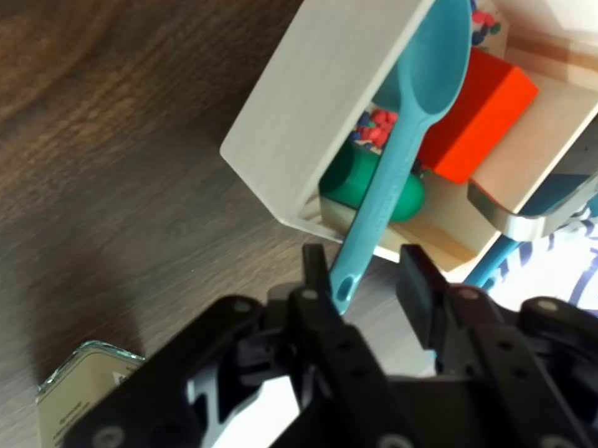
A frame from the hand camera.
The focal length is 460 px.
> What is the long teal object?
A spoon
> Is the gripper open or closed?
Partly open
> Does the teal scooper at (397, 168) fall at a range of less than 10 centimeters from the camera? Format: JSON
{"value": false}
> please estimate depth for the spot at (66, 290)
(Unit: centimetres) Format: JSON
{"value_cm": 19.9}
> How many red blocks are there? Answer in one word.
One
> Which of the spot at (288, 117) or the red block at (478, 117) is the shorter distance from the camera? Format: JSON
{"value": "spot at (288, 117)"}
